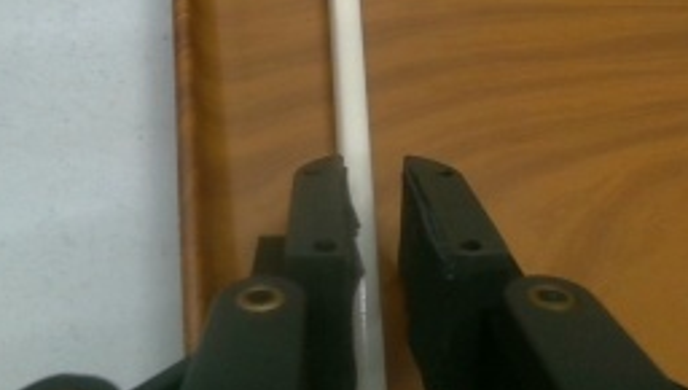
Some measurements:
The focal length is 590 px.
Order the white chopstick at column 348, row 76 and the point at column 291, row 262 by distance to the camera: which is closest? The nearer one is the point at column 291, row 262.
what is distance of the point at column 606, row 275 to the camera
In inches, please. Looks like 5.0 in.
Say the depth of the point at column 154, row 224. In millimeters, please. The point at column 154, row 224 sits about 112 mm away.
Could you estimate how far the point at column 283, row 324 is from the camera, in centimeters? Close to 6.5 cm.
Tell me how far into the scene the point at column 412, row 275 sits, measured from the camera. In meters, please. 0.087 m or so.
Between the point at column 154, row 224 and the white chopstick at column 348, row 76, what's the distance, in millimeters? Around 52 mm, point to point.
